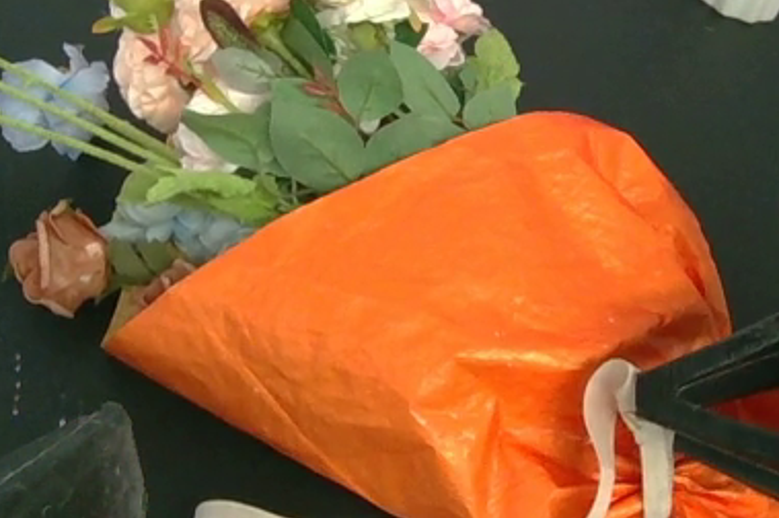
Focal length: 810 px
lateral correction for the bouquet at 294,58:
left
lateral correction for the orange paper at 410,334:
left
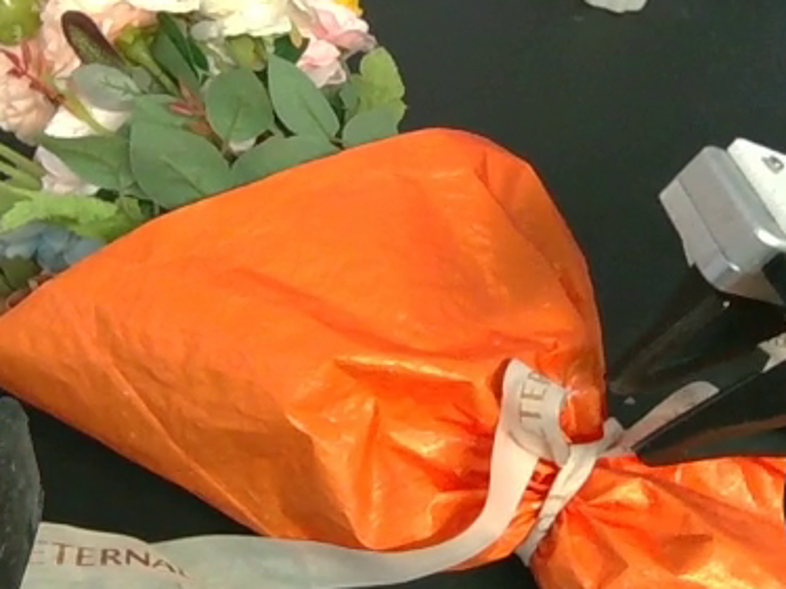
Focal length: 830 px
lateral correction for the orange paper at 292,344:
left
lateral correction for the bouquet at 372,380:
left
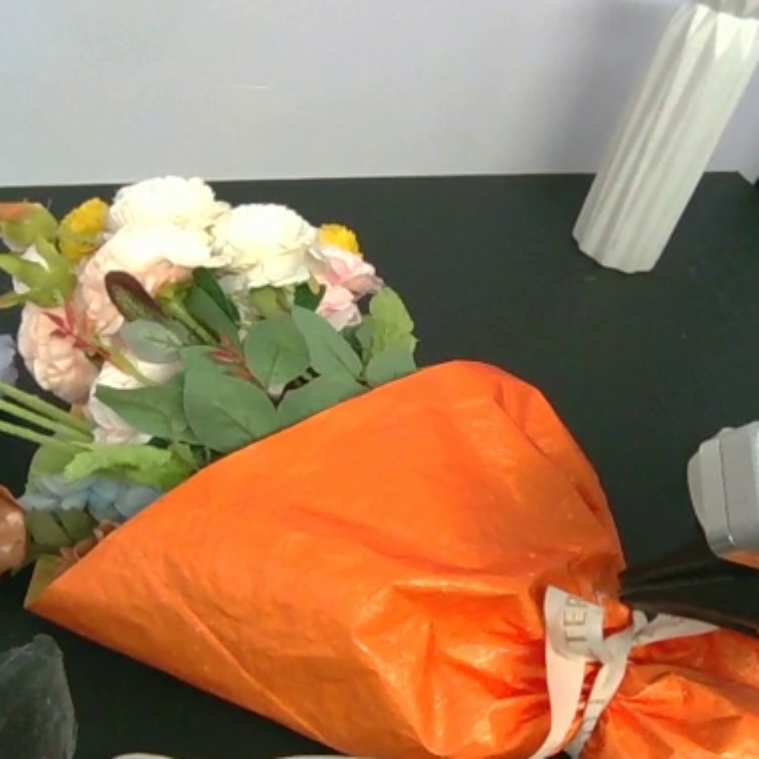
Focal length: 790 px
lateral correction for the orange paper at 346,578:
left
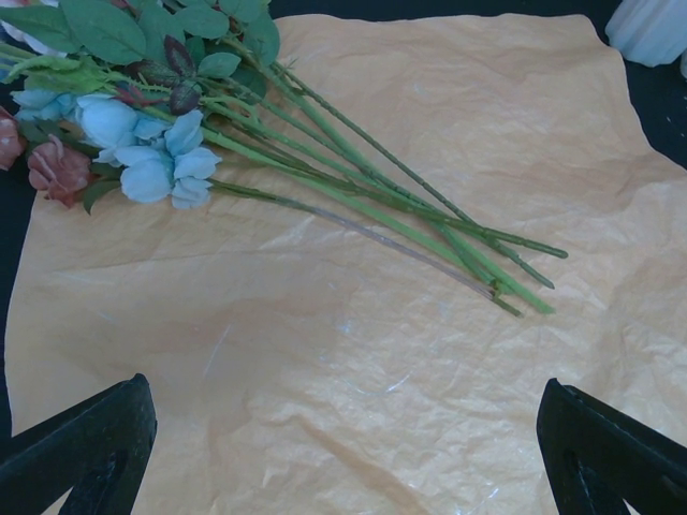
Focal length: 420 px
lateral correction for the bouquet:
left
